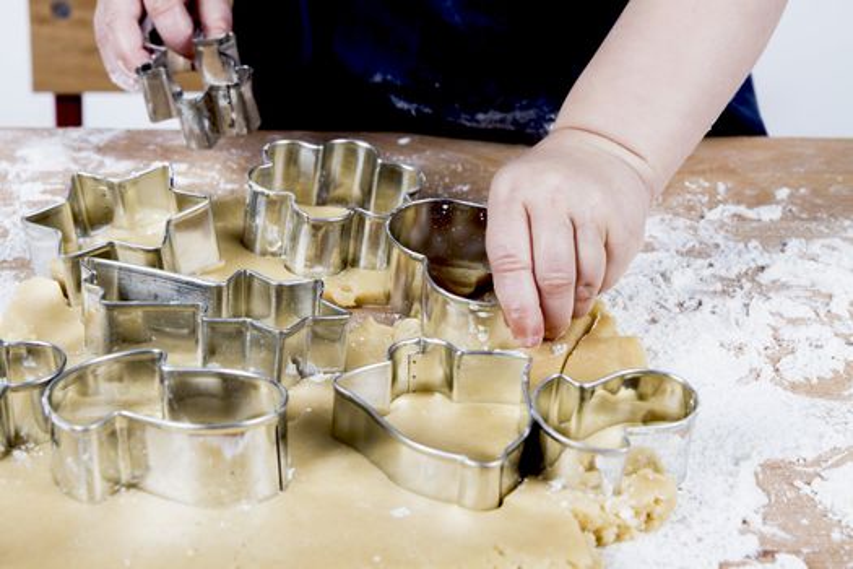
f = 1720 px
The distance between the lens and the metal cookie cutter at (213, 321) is 47.6 cm.
